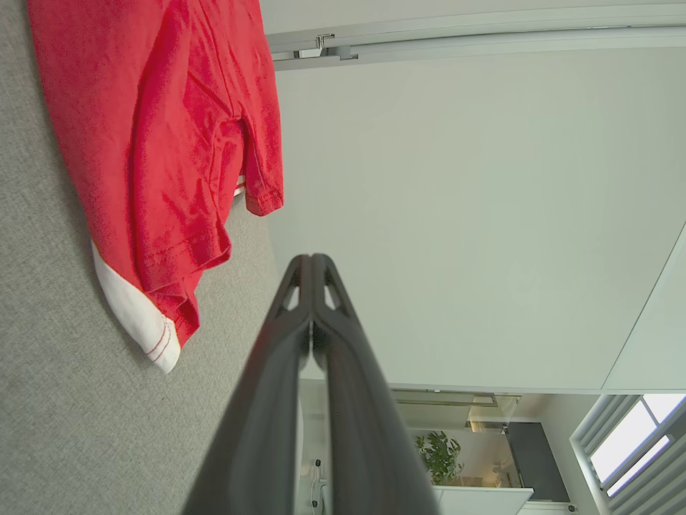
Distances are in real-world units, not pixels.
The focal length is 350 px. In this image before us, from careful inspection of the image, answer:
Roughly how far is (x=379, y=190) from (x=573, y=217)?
0.422 meters

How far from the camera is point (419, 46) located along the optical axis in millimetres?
614

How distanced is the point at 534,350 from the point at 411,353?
1.099 ft

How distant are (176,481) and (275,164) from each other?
0.786ft

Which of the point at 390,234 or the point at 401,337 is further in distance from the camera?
the point at 401,337

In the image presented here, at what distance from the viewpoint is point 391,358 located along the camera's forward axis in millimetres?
1081

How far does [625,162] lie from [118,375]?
0.914 metres

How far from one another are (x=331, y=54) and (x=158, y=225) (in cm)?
58.5

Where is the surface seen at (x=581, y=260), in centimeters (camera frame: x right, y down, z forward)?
(55.3, 0.6, 86.9)

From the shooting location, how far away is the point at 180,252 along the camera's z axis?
0.565 feet

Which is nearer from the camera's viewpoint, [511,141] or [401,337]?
[511,141]

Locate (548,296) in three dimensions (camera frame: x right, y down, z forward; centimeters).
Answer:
(51.1, 9.6, 93.0)

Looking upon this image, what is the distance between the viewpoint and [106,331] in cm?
15.7

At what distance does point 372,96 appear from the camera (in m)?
0.665

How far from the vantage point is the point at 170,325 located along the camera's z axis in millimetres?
182

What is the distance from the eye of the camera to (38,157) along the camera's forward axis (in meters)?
0.119

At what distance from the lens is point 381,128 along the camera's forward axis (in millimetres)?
700

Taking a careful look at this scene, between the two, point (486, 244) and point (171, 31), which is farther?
point (486, 244)

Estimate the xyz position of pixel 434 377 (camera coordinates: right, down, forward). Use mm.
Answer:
(279, 367, 1120)

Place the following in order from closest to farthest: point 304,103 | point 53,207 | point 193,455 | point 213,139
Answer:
1. point 53,207
2. point 213,139
3. point 193,455
4. point 304,103

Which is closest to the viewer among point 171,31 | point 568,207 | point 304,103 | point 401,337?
point 171,31

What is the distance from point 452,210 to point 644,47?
0.416 m

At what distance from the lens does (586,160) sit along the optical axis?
731mm
